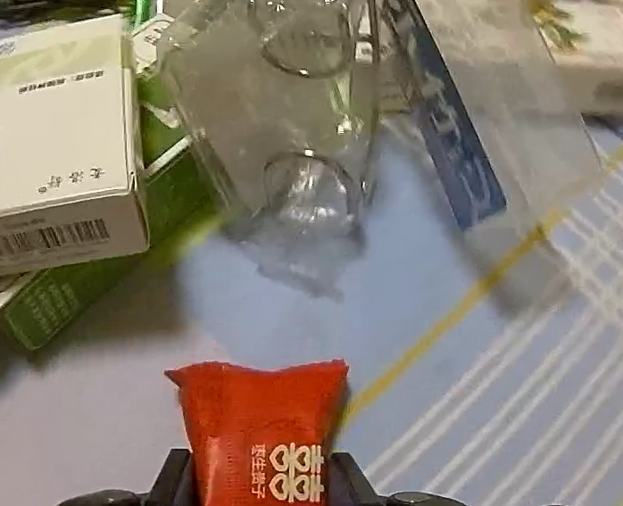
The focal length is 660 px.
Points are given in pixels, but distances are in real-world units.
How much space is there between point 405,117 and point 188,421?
0.14 m

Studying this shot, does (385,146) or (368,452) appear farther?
(385,146)

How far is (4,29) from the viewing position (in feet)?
0.84

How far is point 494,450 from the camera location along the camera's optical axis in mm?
165

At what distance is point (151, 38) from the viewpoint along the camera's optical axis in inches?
8.14

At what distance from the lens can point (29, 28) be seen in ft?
0.84

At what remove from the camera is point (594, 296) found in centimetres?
19.3

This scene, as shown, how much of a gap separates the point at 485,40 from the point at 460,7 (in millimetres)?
11

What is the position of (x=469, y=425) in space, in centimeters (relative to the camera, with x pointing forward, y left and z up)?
(16.9, -4.2, -4.5)

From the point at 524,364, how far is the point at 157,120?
12.2cm

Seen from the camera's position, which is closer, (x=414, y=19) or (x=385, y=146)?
(x=414, y=19)

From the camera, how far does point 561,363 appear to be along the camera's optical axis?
18.0 cm

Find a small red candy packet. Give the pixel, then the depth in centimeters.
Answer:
(261, 485), 13.3 centimeters

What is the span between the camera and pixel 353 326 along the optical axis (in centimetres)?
18.4

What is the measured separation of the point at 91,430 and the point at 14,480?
2.5 cm

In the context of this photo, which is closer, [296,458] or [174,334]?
[296,458]

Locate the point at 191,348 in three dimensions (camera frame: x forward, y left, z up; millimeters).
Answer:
(177, 32, -26)

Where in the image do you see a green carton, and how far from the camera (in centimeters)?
(83, 280), 17.5 centimeters

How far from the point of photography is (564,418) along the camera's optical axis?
0.17 metres
